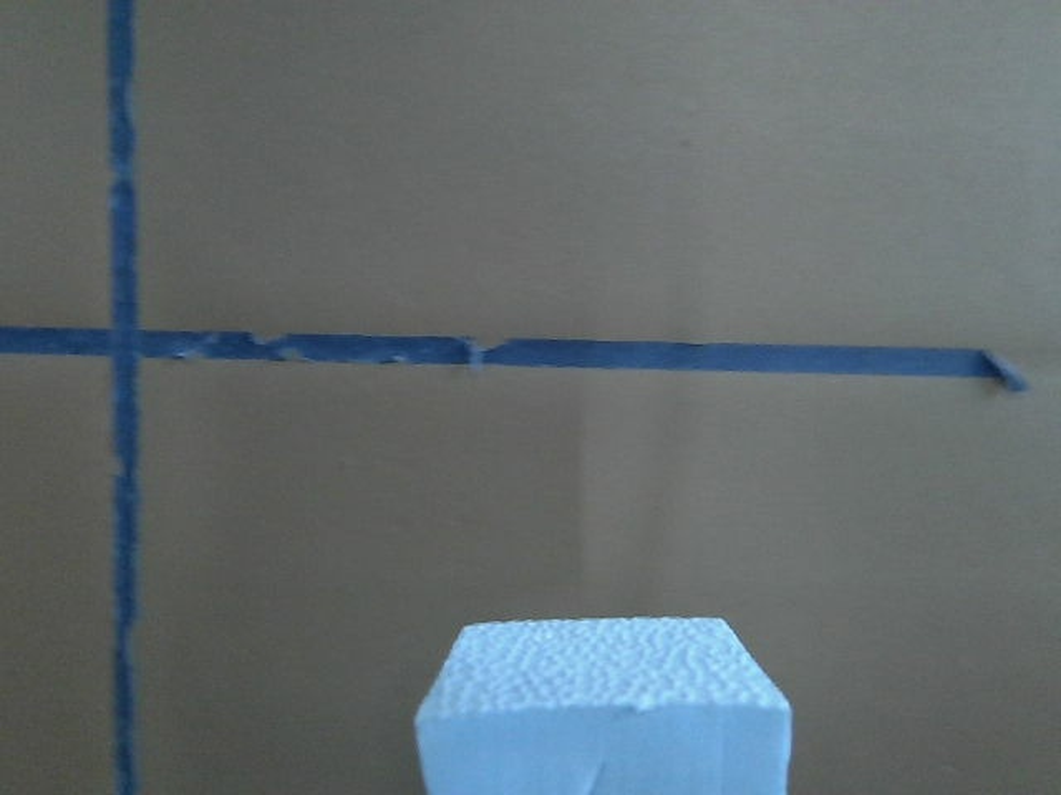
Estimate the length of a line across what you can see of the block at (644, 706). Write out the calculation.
True size: about 6.2 cm
Edges: (421, 706), (788, 706)
Size in the image = 788 - 421 = 367 px
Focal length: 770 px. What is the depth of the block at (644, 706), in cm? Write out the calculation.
Distance = focal length * true size / size in the image = 770 * 6.2 / 367 = 13.0 cm
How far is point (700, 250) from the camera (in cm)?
27.0
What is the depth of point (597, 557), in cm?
27.3
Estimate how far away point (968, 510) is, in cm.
26.9
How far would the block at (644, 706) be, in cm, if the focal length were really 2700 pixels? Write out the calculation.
Distance = focal length * true size / size in the image = 2700 * 6.2 / 367 = 45.6 cm
